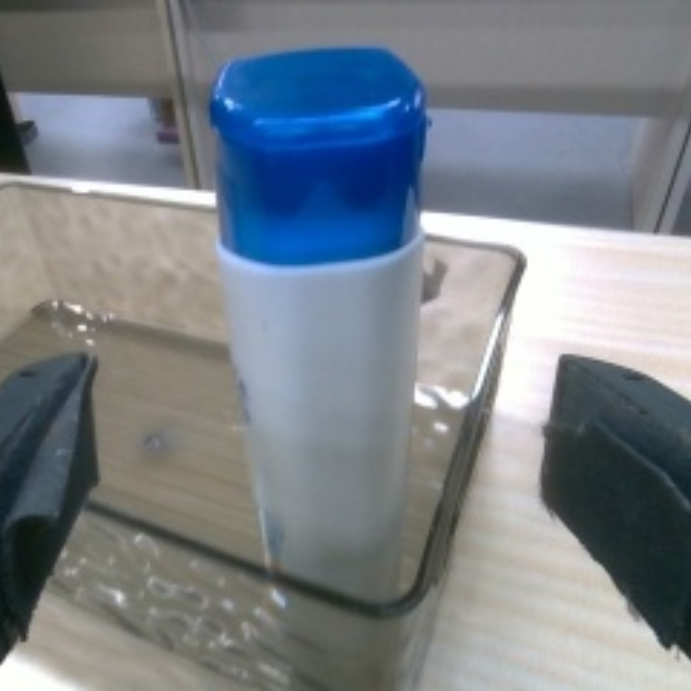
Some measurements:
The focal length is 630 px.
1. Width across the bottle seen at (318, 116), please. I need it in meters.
0.03m.
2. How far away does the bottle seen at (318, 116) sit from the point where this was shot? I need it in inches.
3in.
